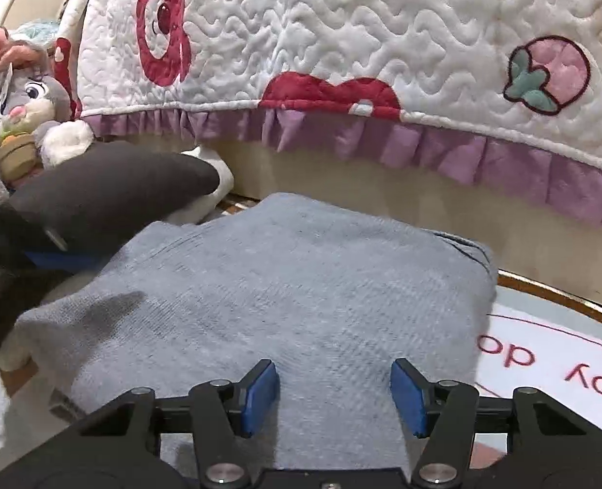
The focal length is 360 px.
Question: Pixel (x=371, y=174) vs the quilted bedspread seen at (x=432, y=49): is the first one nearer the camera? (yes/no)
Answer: no

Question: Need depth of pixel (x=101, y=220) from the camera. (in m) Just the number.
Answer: 0.311

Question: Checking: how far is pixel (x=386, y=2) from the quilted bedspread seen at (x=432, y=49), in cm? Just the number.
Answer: 6.1

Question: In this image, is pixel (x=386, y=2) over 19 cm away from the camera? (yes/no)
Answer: yes

